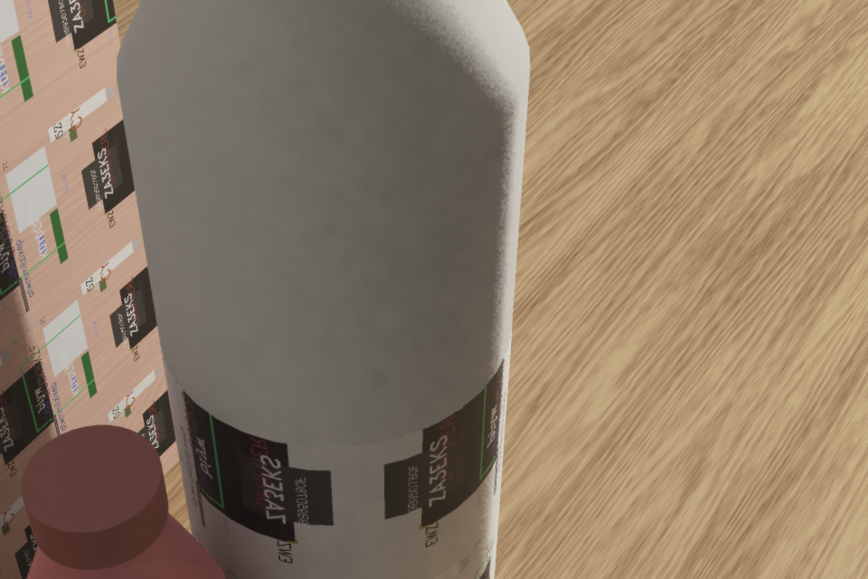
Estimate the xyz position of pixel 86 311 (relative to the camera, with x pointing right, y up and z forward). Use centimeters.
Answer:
(-10.7, -0.7, 43.8)

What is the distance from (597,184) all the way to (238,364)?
1.174 ft

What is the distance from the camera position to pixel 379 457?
330mm

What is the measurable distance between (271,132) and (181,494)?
0.881 feet

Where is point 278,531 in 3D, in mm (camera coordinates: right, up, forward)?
(-38, -59, 350)

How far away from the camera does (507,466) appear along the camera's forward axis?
0.523 m

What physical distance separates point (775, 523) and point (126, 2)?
44.2 centimetres

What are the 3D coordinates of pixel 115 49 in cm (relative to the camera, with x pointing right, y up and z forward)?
(-9.0, 6.8, 40.3)

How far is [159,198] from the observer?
0.296 m

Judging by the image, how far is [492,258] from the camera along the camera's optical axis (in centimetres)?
31.3

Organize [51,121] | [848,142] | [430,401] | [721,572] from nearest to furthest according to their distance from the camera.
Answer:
[430,401] < [51,121] < [721,572] < [848,142]

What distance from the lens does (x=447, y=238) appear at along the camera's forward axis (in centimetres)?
29.4

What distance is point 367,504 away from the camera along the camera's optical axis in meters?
0.341

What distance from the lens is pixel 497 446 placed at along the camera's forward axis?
370 millimetres

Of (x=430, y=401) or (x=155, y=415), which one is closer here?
(x=430, y=401)

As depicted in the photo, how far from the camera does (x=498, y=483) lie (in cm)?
38.6

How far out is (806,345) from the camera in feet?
1.875

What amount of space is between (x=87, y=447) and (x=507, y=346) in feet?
0.338

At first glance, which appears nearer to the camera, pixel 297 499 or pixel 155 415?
pixel 297 499

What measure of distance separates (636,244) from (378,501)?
0.300m

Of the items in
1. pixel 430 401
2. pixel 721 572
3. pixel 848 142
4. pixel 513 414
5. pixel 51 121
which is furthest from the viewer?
pixel 848 142

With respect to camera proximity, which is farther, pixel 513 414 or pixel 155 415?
pixel 513 414

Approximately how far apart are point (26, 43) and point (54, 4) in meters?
0.013
